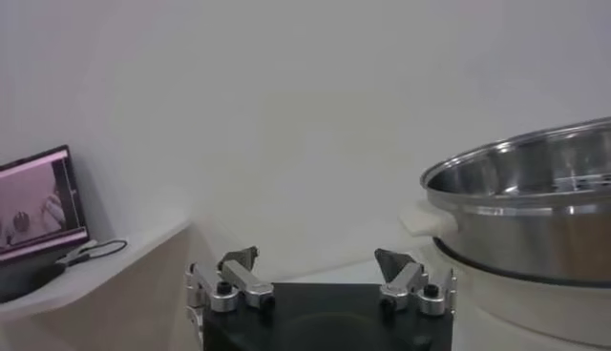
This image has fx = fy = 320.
The image puts the spot at pixel 511,165 at a depth of 45.0 cm.
The spot at pixel 292,239 lies at roughly 73.3 cm from the camera.
Checking the spot at pixel 185,150 against the spot at pixel 506,28, the farther from the camera turns out to be the spot at pixel 185,150.
The 3D distance between the spot at pixel 506,28 and the spot at pixel 292,239 comes to 61.3 cm.
The spot at pixel 172,226 and the spot at pixel 185,150 are 17.8 cm apart.
